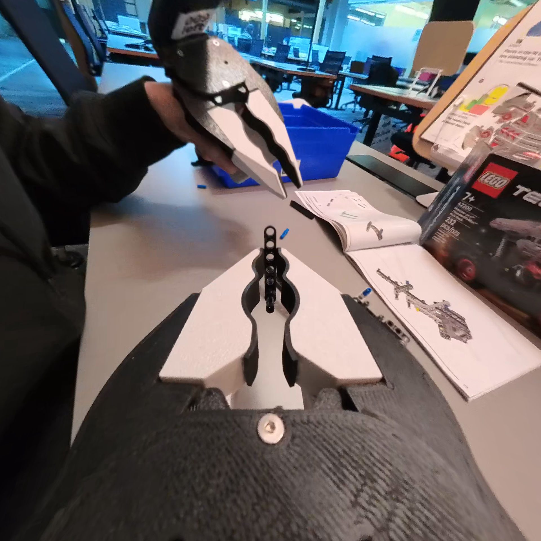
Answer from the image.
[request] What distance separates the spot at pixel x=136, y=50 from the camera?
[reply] 80.6 inches
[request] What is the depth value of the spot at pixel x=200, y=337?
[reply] 3.0 inches
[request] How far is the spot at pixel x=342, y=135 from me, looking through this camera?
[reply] 17.2 inches
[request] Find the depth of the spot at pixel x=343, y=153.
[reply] 18.7 inches
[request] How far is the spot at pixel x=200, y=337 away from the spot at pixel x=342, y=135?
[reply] 19.2 inches
